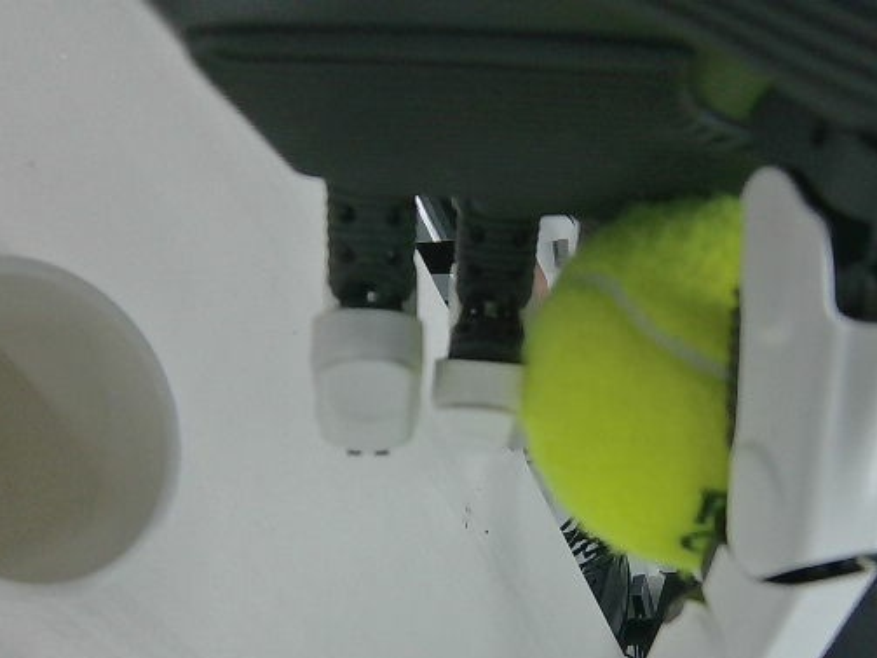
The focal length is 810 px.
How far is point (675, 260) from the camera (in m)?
0.107
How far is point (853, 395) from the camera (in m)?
0.081
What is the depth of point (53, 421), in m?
0.228
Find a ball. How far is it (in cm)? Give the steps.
Location: (639, 395)
Endpoints: (619, 551), (639, 208)
Size in the image = √((639 - 619)² + (551 - 208)²) = 344 px
True size ≈ 5.0 cm
Depth = focal length × true size / size in the image = 810 × 5.0 / 344 = 11.8 cm
